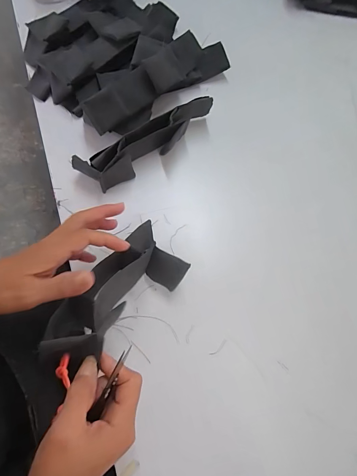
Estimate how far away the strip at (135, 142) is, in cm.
39.3
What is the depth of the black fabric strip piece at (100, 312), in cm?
28.8
